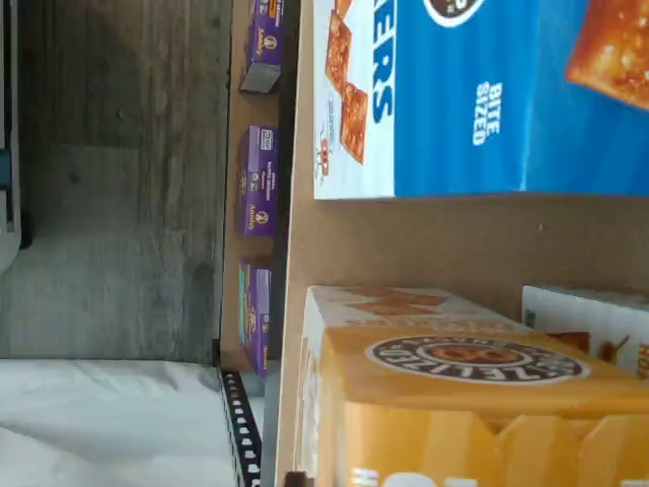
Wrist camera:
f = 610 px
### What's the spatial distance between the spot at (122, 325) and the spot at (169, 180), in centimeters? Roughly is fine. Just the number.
25

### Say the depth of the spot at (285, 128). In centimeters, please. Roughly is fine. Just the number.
36

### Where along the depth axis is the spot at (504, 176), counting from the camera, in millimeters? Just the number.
128

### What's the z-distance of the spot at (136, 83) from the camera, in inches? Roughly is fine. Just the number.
39

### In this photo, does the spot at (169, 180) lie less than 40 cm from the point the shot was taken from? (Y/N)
N

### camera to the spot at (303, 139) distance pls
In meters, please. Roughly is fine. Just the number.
0.32

